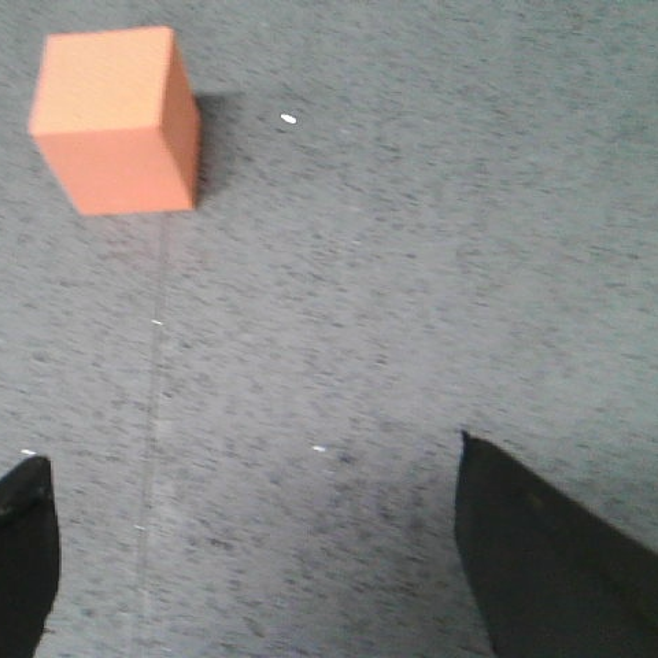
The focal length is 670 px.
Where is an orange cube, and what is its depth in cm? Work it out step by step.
Pixel: (115, 115)
Opposite edges: (109, 32), (119, 212)
Apparent span = √((119 − 109)² + (212 − 32)²) = 180 px
True span ≈ 8.5 cm
Depth = focal length × true span ÷ apparent span = 670 × 8.5 ÷ 180 = 31.6 cm
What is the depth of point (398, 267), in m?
0.316
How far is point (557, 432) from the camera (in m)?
0.274
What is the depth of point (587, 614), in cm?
7.4
